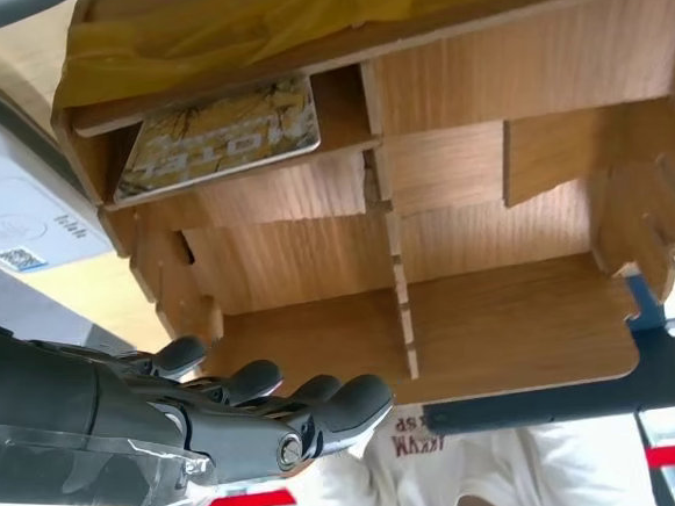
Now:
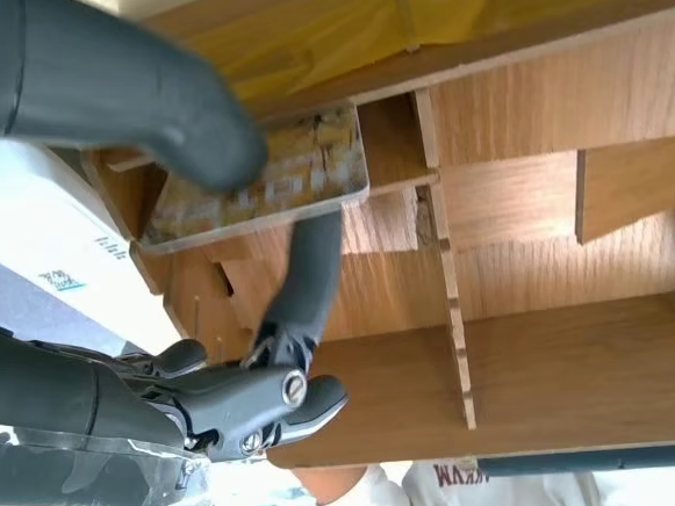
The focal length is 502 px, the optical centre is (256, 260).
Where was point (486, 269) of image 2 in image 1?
[427, 234]
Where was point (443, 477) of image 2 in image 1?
[400, 447]
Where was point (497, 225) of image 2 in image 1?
[435, 192]
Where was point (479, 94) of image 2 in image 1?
[417, 68]
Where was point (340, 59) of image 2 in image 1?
[294, 33]
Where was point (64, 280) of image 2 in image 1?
[25, 259]
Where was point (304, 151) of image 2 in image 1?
[262, 113]
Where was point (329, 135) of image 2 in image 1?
[284, 100]
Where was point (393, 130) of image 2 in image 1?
[342, 103]
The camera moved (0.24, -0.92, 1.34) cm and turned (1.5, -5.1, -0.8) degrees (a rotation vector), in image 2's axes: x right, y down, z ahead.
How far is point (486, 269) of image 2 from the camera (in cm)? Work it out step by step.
Match in image 1: (427, 234)
Lens distortion: small
Corrected for the turn = (427, 234) rotated by (-1.5, 5.1, 0.8) degrees = (479, 249)
Parallax in y = 249 − 269 = -20 px
Pixels from centre = 249 − 260 = -11 px
Depth = (focal length × move down − pixels from centre × move ahead) / parallax = (502 × (-0.92) − (-11) × 1.34) / (-20) = (-461.84 − (-14.74)) / (-20) = -447.1 / (-20) = 22.4 cm
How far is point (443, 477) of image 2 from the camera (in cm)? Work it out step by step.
Match in image 1: (400, 447)
Lens distortion: small
Corrected for the turn = (400, 447) rotated by (-1.5, 5.1, 0.8) degrees = (449, 470)
Parallax in y = 470 − 477 = -7 px, too small to triangulate
Depth ≈ 75.3 cm
